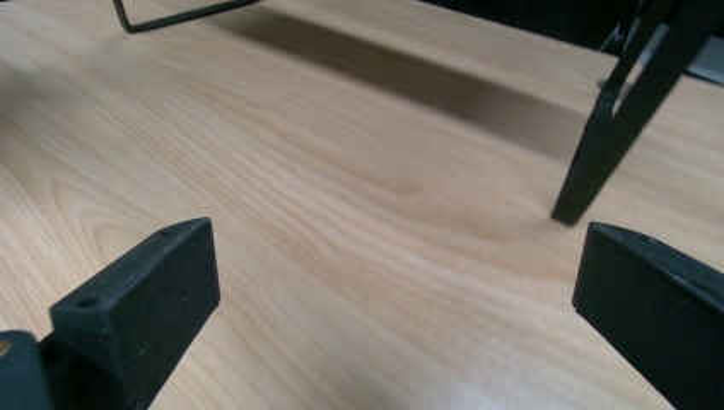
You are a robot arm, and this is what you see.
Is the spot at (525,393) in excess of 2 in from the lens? Yes.
